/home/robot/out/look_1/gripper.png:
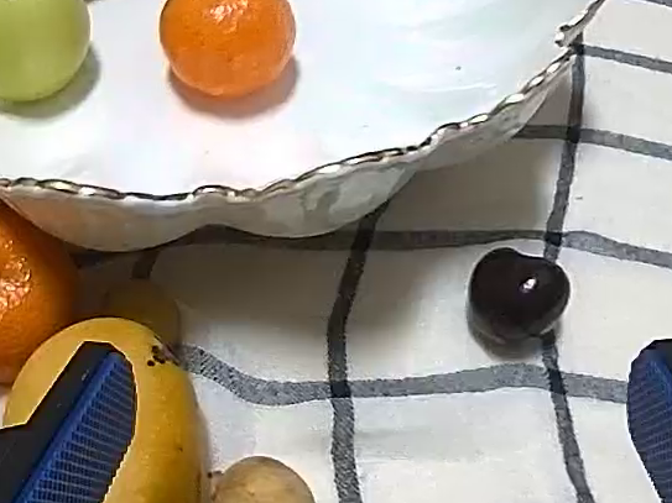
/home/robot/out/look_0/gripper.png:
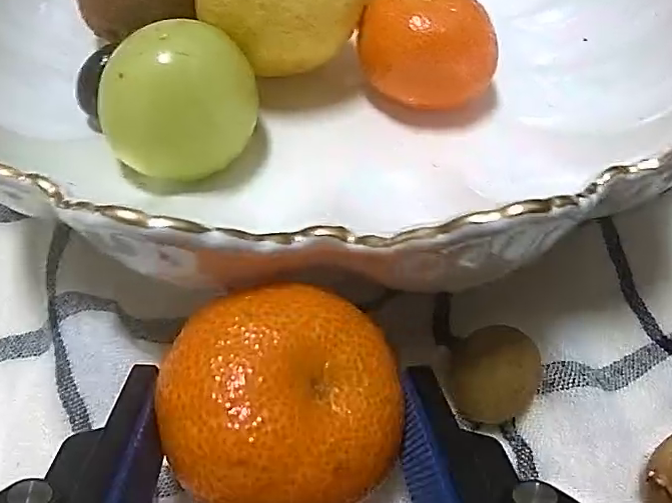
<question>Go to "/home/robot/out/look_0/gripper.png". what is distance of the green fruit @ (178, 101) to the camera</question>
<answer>0.165 m.</answer>
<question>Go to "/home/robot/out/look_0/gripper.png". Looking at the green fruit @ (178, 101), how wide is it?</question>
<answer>0.047 m.</answer>
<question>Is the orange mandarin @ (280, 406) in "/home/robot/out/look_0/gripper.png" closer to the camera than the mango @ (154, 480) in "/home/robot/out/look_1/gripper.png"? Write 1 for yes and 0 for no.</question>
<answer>1</answer>
